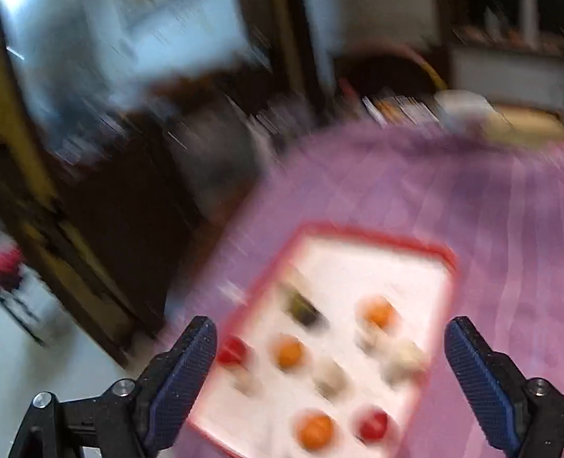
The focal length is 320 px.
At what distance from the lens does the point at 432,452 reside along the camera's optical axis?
0.661ft

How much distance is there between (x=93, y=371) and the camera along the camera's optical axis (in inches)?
52.97

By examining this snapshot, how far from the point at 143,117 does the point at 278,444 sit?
0.71 meters

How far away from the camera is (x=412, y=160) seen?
534 millimetres

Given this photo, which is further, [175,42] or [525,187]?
[175,42]

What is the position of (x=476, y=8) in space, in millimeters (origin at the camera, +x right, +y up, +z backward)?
(931, 1144, -1126)

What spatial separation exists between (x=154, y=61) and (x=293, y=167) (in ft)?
5.50

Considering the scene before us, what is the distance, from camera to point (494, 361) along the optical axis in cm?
7.2

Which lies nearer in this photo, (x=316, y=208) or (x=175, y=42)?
(x=316, y=208)

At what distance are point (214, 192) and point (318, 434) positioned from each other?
721 millimetres

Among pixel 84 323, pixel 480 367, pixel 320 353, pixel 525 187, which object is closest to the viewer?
pixel 480 367

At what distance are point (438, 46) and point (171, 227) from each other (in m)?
1.56

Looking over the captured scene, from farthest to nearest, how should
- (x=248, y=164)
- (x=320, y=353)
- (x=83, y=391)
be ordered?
(x=83, y=391)
(x=248, y=164)
(x=320, y=353)

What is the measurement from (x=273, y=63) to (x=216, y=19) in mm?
465

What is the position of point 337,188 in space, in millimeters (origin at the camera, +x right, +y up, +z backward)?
(86, 64, -496)

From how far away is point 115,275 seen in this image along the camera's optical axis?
119.9cm

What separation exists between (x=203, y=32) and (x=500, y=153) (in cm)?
174.6

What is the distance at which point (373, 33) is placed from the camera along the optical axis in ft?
5.09

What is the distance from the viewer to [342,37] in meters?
1.69

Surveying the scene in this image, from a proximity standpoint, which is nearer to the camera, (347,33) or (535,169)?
(535,169)

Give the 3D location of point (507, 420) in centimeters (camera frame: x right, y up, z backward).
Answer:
(5.2, -4.7, -5.3)

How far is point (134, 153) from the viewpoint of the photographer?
3.604ft

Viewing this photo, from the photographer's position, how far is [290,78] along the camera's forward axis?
5.368 ft
